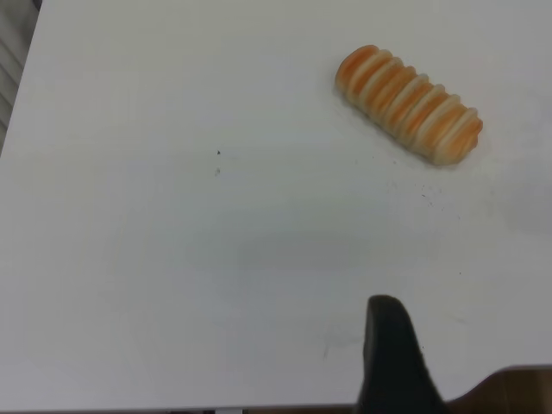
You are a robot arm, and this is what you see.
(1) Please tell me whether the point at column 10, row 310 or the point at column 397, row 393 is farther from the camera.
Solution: point at column 10, row 310
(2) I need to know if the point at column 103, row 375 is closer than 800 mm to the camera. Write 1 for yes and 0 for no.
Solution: 1
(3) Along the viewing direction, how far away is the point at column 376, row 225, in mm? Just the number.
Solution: 446
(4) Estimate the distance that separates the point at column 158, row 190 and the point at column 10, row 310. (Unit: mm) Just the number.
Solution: 151
